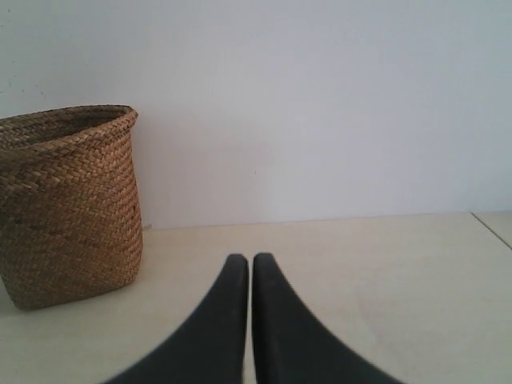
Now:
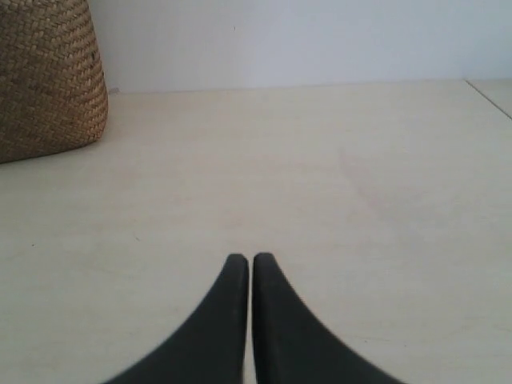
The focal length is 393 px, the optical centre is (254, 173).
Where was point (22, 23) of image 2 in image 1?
[80, 191]
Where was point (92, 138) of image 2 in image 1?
[127, 282]
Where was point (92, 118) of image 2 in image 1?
[129, 263]
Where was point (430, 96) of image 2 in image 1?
[438, 229]
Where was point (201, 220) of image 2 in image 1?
hidden
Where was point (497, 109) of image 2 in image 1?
[503, 243]
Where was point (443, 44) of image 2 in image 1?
[444, 181]
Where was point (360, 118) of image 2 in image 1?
[374, 253]
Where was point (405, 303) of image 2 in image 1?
out of view
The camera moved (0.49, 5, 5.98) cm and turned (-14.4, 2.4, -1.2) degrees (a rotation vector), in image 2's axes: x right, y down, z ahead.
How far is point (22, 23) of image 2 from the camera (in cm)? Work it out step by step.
Match in image 1: (80, 191)
Lens distortion: small
Without the rotation = (80, 191) rotated by (14.4, -2.4, 1.2) degrees = (56, 86)
Parallax in y = 86 - 23 = 63 px
Pixels from centre = 86 - 173 = -87 px
Depth = (focal length * move down - pixels from centre * move ahead) / parallax = (393 * 5 - (-87) * 5.98) / 63 = (1965 - (-520.26)) / 63 = 2485.26 / 63 = 39.4 cm
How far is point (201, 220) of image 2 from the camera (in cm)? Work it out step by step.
Match in image 1: hidden, so can't triangulate
Depth by eye ~ 40.0 cm
